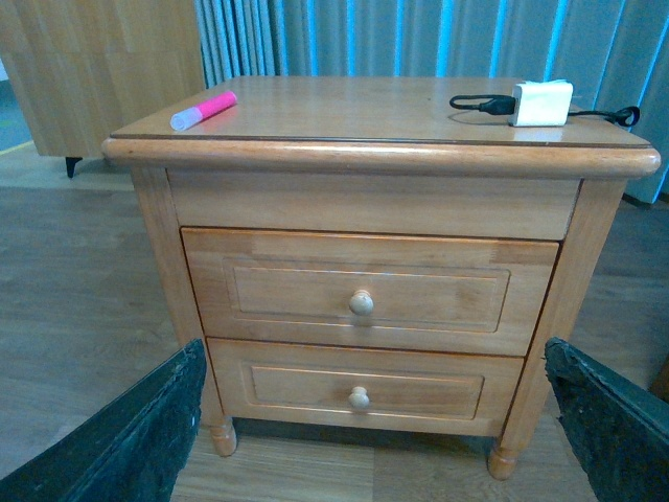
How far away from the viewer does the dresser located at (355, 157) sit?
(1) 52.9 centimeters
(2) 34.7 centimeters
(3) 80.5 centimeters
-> 2
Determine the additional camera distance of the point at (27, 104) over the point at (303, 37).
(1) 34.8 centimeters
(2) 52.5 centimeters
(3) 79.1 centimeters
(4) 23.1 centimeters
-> 1
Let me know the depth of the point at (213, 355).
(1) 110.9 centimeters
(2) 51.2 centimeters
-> 2
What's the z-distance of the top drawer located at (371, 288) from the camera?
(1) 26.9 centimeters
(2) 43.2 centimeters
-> 2
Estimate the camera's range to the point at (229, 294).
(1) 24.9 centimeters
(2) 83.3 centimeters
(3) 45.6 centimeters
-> 3
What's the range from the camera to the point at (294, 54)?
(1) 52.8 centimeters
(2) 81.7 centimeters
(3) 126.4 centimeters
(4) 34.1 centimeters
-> 3
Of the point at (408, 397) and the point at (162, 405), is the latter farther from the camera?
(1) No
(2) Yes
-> 1
